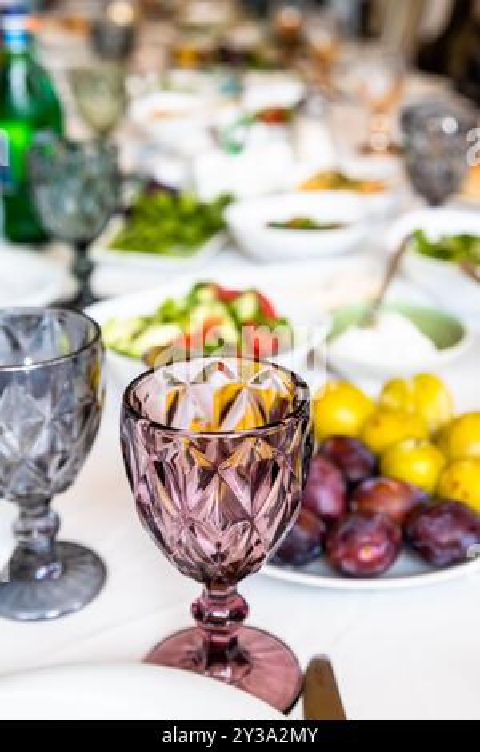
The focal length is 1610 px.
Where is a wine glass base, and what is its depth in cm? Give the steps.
Location: (247, 674)
Edges: (159, 645), (303, 680)
Span in the image = √((303 − 159)² + (680 − 645)²) = 148 px
Physical span ≈ 7.7 cm
Distance = focal length × physical span / span in the image = 1610 × 7.7 / 148 = 83.8 cm
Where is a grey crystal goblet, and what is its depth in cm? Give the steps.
Location: (76, 196)
Edges: (66, 140), (88, 304)
Span in the image = √((88 − 66)² + (304 − 140)²) = 165 px
Physical span ≈ 14.1 cm
Distance = focal length × physical span / span in the image = 1610 × 14.1 / 165 = 137.6 cm
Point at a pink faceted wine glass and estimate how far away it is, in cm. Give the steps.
Location: (221, 503)
Edges: (208, 359), (237, 685)
Span in the image = √((237 − 208)² + (685 − 359)²) = 327 px
Physical span ≈ 16.1 cm
Distance = focal length × physical span / span in the image = 1610 × 16.1 / 327 = 79.3 cm
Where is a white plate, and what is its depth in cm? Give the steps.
Location: (232, 280)
Edges: (95, 319), (319, 306)
Span in the image = √((319 − 95)² + (319 − 306)²) = 224 px
Physical span ≈ 17.3 cm
Distance = focal length × physical span / span in the image = 1610 × 17.3 / 224 = 124.3 cm
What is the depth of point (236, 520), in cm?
77.8
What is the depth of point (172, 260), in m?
1.50
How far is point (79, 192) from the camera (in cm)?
135.8
